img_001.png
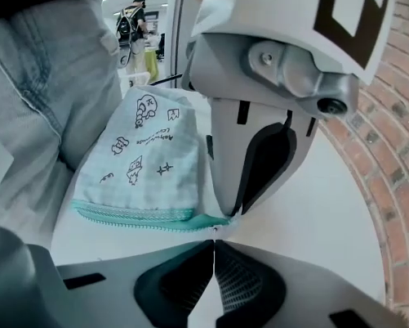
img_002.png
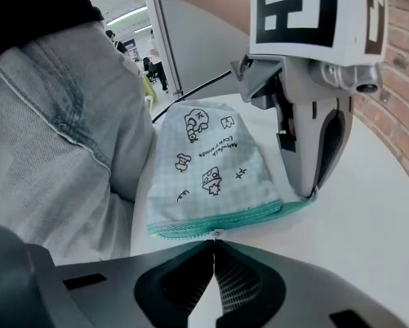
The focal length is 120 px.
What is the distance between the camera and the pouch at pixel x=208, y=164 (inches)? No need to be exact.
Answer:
6 inches
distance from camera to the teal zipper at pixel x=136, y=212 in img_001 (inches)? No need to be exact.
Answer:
4 inches
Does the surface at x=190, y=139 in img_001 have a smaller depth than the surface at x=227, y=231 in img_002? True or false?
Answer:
false
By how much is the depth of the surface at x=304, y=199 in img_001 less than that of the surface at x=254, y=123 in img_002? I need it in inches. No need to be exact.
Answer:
3 inches
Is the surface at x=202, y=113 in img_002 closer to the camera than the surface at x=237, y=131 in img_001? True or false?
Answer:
false
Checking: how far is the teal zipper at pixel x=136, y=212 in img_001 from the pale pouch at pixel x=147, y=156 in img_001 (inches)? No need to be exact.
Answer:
2 inches
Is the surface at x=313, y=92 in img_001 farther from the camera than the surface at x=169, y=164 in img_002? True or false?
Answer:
false
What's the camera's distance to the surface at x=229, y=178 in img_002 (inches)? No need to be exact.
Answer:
5 inches
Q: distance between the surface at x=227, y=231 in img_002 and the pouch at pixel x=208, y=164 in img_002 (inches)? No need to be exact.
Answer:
3 inches
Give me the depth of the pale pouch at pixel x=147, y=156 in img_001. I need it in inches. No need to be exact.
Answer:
5 inches
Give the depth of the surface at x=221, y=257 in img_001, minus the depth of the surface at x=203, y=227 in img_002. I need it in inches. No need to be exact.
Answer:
-2 inches
